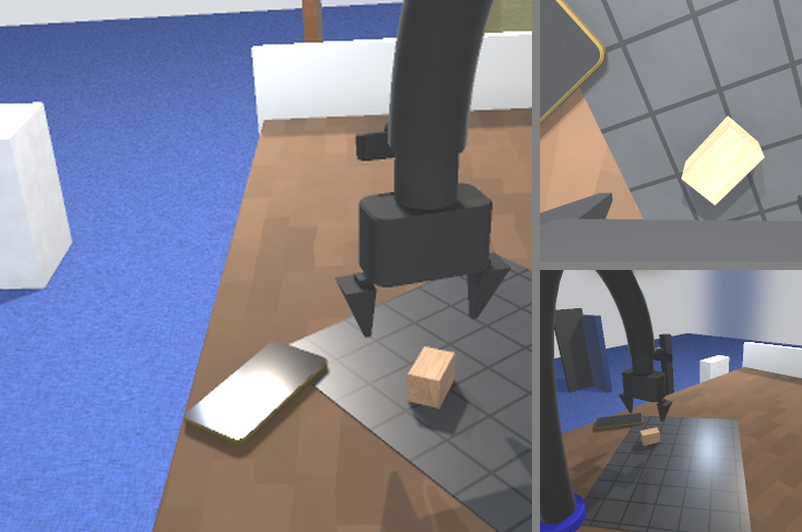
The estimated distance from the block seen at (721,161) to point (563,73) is 120 mm.
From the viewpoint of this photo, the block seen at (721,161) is 180 mm away.
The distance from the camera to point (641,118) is 212 mm.
